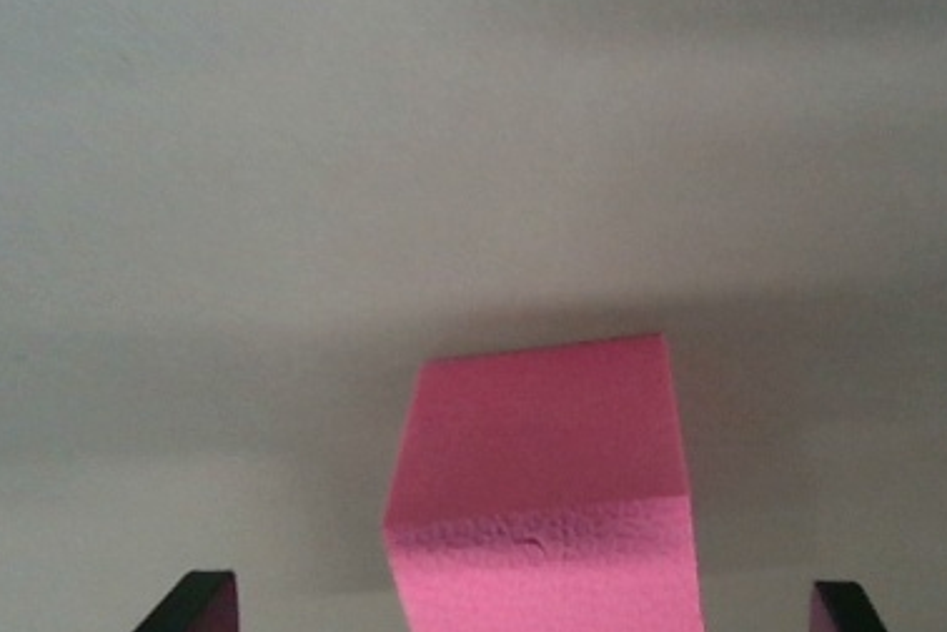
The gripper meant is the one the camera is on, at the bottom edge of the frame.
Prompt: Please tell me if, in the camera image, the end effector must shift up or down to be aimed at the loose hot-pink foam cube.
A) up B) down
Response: A

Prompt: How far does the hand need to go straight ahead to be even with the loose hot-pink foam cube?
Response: 1.9 centimeters.

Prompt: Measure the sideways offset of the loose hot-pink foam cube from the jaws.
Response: Right 0.3 centimeters.

